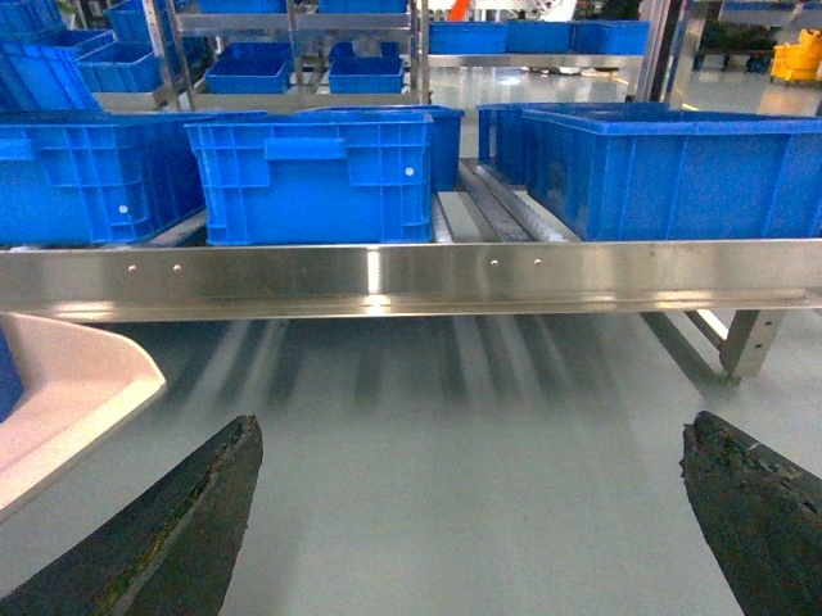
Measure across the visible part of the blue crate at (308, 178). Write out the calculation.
Actual size ≈ 29.7 cm
Edges: (203, 180), (429, 176)
Size in the image = √((429 - 203)² + (180 - 176)²) = 226 px
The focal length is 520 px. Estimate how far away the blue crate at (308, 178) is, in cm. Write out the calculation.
Depth = focal length × actual size / size in the image = 520 × 29.7 / 226 = 68.3 cm
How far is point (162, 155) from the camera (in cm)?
80.9
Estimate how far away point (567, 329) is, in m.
1.180
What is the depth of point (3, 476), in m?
0.240
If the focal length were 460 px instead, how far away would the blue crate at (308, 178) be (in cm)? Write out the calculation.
Depth = focal length × actual size / size in the image = 460 × 29.7 / 226 = 60.5 cm
